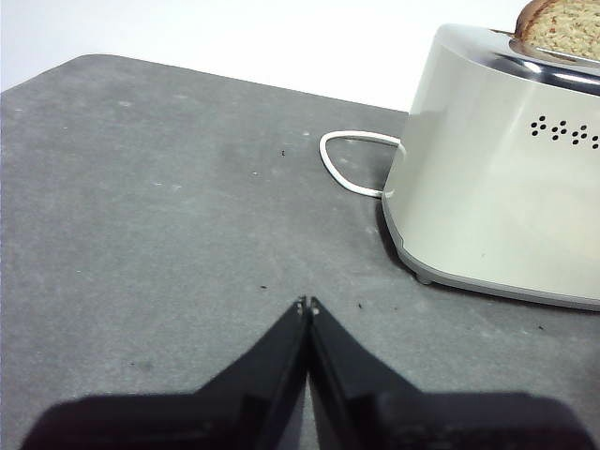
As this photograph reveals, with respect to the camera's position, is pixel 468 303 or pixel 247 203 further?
pixel 247 203

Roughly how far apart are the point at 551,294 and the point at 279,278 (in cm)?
21.2

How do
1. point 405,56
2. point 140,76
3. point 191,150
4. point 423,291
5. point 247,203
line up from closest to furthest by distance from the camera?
1. point 423,291
2. point 247,203
3. point 191,150
4. point 140,76
5. point 405,56

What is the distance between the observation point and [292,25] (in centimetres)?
70.2

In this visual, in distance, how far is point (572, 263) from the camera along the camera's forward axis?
12.43 inches

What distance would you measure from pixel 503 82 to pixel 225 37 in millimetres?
565

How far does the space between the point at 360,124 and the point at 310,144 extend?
0.140 meters

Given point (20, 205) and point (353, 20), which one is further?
point (353, 20)

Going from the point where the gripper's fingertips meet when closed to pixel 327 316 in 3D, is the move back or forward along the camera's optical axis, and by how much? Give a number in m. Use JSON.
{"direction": "back", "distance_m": 0.019}

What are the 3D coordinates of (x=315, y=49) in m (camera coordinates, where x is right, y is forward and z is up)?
(0.014, 0.722, 0.298)

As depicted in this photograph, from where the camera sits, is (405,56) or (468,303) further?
(405,56)

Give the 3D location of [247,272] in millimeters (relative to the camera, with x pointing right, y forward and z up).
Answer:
(-45, 326, -36)

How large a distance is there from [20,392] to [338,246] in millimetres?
247

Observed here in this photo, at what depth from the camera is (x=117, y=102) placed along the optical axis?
557mm

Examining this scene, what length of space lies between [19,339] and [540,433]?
274mm

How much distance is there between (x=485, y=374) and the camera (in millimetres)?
285

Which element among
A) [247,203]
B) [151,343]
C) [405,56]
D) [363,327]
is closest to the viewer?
[151,343]

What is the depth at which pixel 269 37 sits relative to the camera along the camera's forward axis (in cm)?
71.0

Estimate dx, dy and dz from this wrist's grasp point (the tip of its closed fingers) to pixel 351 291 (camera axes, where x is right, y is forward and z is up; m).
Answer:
(0.034, 0.197, -0.024)

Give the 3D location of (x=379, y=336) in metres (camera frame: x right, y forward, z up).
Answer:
(0.050, 0.296, -0.077)

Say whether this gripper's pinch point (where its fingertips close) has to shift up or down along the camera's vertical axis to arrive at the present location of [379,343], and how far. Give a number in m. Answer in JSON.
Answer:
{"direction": "down", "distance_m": 0.054}

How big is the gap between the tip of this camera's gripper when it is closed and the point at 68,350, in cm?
18.1

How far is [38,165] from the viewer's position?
1.300ft

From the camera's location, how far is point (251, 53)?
28.53 inches

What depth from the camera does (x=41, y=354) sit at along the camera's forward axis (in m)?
0.238

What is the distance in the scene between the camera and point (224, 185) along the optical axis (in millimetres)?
431

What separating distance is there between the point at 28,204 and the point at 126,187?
0.078 meters
